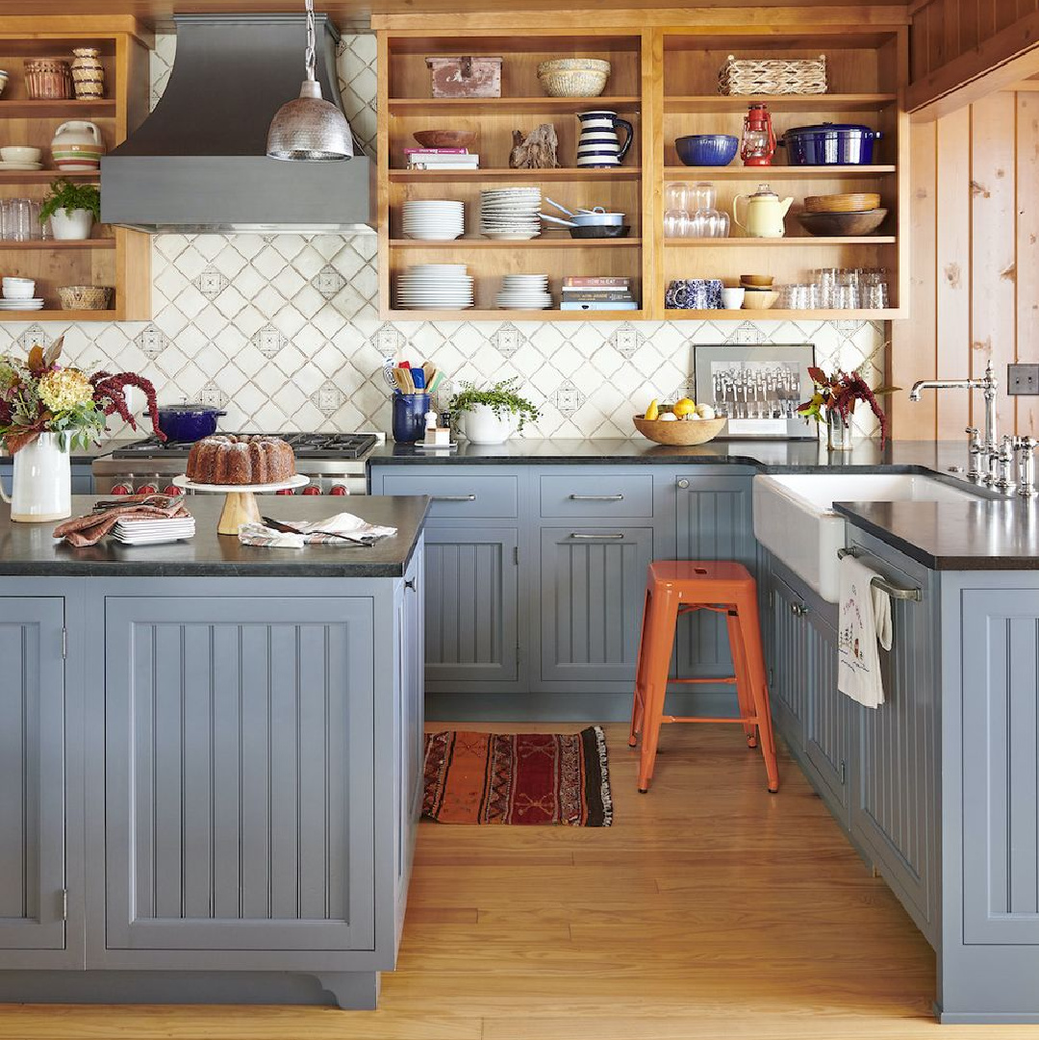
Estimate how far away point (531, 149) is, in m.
4.91
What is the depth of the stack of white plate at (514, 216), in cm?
490.2
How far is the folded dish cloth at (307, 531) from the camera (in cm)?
269.1
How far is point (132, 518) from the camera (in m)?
2.67
